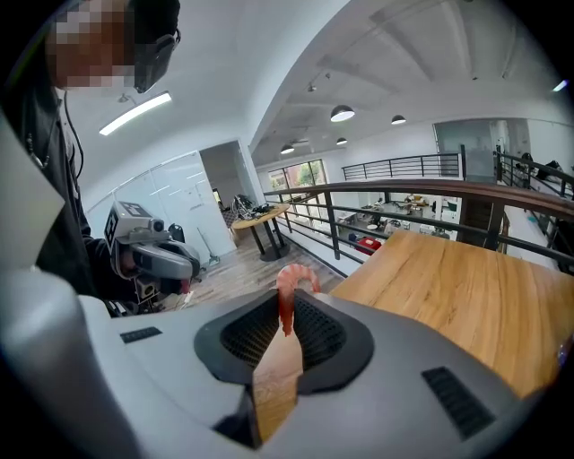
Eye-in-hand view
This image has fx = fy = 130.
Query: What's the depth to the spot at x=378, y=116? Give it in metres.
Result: 3.33 m
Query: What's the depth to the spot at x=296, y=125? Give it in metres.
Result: 4.04 m
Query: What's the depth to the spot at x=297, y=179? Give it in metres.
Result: 6.05 m
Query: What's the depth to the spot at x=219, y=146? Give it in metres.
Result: 2.28 m
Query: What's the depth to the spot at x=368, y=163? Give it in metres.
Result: 4.96 m
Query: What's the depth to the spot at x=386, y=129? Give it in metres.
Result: 3.52 m
